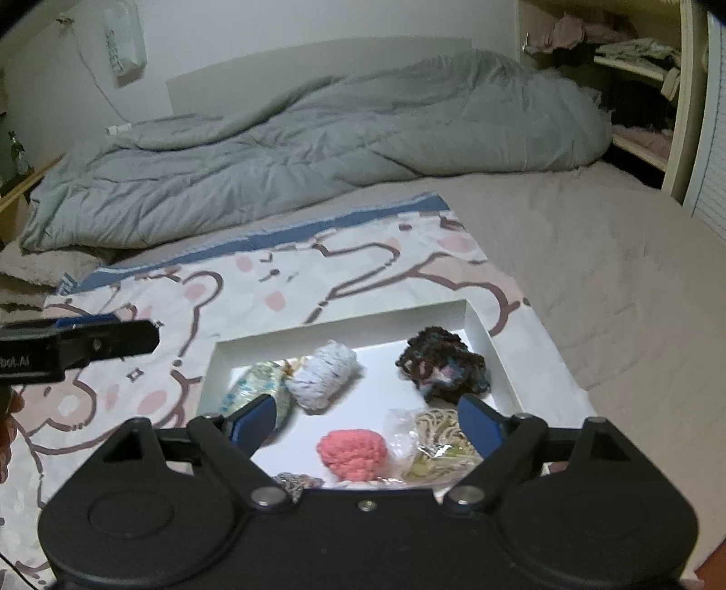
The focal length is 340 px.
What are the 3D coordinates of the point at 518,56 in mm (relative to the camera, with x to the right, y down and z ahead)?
(626, -1093, 1014)

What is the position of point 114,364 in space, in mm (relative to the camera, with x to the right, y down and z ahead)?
(-421, 80, 437)

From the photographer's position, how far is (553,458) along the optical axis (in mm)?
81

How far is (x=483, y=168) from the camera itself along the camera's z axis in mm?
782

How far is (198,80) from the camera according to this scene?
35.14 inches

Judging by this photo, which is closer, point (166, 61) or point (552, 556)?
point (552, 556)

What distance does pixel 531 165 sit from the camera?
2.547ft

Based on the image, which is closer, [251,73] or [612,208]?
[612,208]

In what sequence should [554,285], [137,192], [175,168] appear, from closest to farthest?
[554,285]
[137,192]
[175,168]

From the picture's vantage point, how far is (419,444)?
278 mm

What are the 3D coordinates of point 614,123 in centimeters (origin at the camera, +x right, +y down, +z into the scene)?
(82.9, -65.3, 78.5)

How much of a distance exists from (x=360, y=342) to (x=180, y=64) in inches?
48.85

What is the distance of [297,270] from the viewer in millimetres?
553

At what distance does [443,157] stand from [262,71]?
2.503 ft

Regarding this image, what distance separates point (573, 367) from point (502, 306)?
0.12 m

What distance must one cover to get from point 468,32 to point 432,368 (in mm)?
1352

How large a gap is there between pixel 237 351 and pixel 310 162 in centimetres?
54.1

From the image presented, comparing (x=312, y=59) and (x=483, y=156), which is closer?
(x=483, y=156)

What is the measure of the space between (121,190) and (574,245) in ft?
3.52

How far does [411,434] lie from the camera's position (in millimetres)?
300

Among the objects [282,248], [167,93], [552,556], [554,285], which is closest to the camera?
[552,556]

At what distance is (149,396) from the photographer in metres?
0.39

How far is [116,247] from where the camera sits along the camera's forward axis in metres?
0.69
